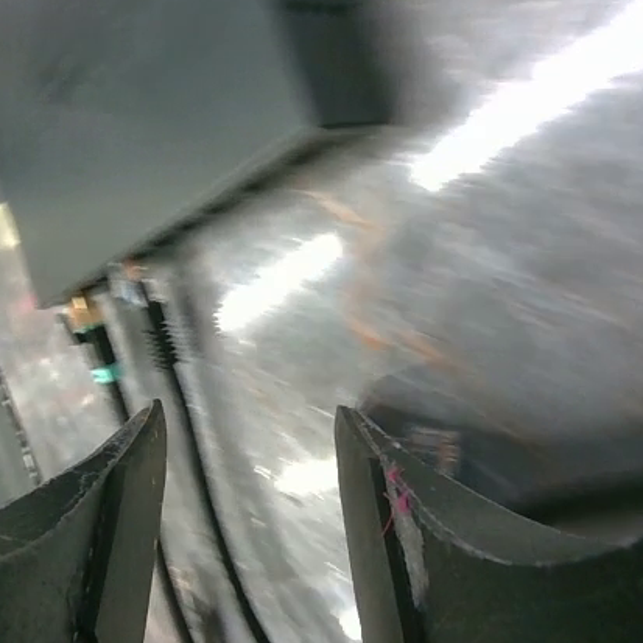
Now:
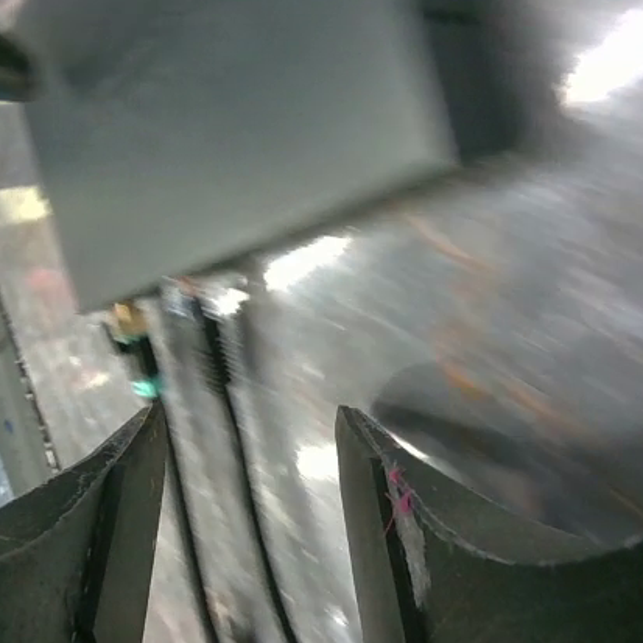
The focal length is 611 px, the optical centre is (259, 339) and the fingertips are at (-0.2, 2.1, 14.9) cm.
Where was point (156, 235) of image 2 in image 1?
[96, 224]
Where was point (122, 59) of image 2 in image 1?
[59, 66]
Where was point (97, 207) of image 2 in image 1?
[48, 206]
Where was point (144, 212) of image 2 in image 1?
[85, 204]
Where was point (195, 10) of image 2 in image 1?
[115, 12]
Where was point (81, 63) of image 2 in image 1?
[25, 73]
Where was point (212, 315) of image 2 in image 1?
[156, 298]
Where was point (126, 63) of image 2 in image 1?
[62, 69]
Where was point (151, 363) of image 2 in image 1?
[108, 351]
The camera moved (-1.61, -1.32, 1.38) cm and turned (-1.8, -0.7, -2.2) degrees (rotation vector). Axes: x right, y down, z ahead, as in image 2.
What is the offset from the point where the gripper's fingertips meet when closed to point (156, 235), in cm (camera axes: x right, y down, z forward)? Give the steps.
In image 1: (96, 224)
Lens distortion: small
With the camera's turn undone = (96, 224) rotated by (1.8, 0.7, 2.2) degrees = (108, 198)
Shift in x = 108 - 156 = -48 px
Pixels from centre = 108 - 259 = -151 px
Depth = (focal length · move right - pixels from centre · move ahead) / shift = (611 · (-1.61) - (-151) · 1.38) / (-48) = (-983.71 - (-208.38)) / (-48) = -775.33 / (-48) = 16.2 cm
Right of the camera = (x - centre x) · depth / focal length = (156 - 259) · 16.2 / 611 = -2.7 cm
Down from the camera = (y - centre y) · depth / focal length = (235 - 339) · 16.2 / 611 = -2.8 cm
Offset = (right, down, depth) - fingertips = (-2.7, -2.8, 16.2) - (-0.2, 2.1, 14.9) = (-2.5, -4.9, 1.3) cm
If I closed now, would that point be between the fingertips? no
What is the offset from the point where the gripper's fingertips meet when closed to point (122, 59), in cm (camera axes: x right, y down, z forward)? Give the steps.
In image 1: (59, 66)
Lens distortion: small
With the camera's turn undone = (59, 66) rotated by (1.8, 0.7, 2.2) degrees = (75, 36)
Shift in x = 75 - 122 = -47 px
Pixels from centre = 75 - 259 = -184 px
Depth = (focal length · move right - pixels from centre · move ahead) / shift = (611 · (-1.61) - (-184) · 1.38) / (-47) = (-983.71 - (-253.92)) / (-47) = -729.79 / (-47) = 15.5 cm
Right of the camera = (x - centre x) · depth / focal length = (122 - 259) · 15.5 / 611 = -3.5 cm
Down from the camera = (y - centre y) · depth / focal length = (59 - 339) · 15.5 / 611 = -7.1 cm
Offset = (right, down, depth) - fingertips = (-3.5, -7.1, 15.5) - (-0.2, 2.1, 14.9) = (-3.3, -9.2, 0.6) cm
If I closed now, would that point be between the fingertips? no
